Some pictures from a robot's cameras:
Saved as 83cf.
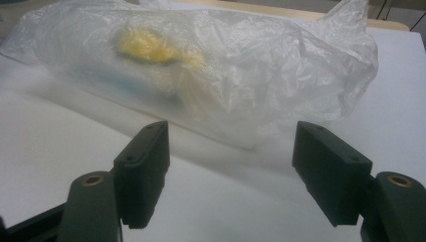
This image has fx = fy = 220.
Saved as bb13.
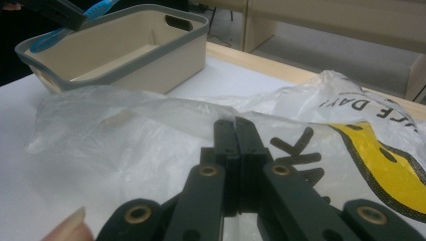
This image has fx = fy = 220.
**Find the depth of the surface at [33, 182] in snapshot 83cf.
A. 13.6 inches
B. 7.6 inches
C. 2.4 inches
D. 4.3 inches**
B

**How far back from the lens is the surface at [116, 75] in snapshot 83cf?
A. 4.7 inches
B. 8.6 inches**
B

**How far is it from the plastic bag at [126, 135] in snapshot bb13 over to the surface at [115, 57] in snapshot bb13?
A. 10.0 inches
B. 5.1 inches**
A

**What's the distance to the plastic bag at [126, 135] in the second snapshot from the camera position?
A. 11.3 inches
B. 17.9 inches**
A

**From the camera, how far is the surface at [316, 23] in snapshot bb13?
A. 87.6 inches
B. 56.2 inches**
B

